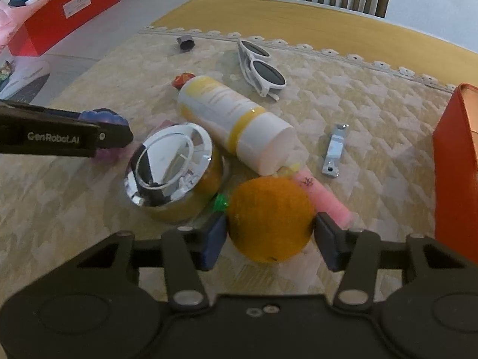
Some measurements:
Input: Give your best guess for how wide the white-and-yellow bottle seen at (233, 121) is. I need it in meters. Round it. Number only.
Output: 0.04
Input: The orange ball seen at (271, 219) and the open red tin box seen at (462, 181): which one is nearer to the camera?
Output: orange ball
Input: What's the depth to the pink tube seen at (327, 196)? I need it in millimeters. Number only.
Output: 191
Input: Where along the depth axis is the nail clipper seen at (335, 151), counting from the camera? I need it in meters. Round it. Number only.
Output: 0.23
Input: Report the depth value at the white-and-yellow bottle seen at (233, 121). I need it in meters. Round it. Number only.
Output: 0.20
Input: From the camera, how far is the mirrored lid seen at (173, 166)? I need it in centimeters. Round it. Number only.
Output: 18
